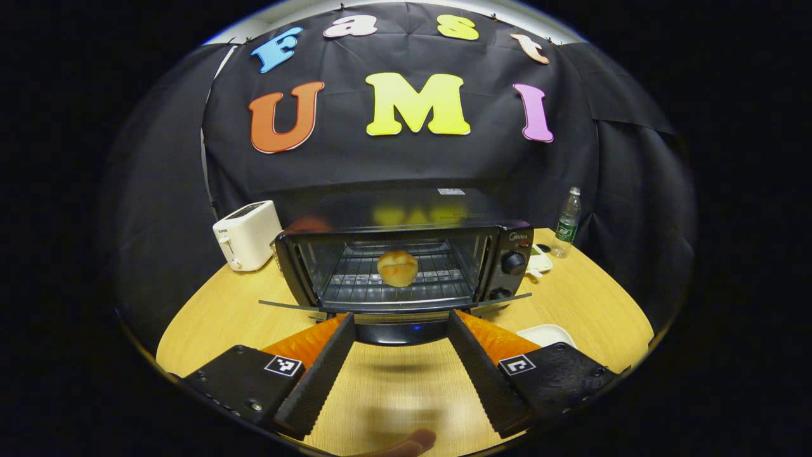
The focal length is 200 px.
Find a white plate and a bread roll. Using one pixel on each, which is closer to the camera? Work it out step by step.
White plate: at (548, 334), depth ≈ 21.8 cm
Bread roll: at (396, 262), depth ≈ 30.5 cm
Depths: 21.8 < 30.5
Answer: white plate
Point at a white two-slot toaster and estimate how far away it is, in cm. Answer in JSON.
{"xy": [246, 230], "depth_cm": 38.7}
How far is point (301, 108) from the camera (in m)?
0.46
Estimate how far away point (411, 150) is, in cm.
54.7
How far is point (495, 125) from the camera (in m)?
0.51
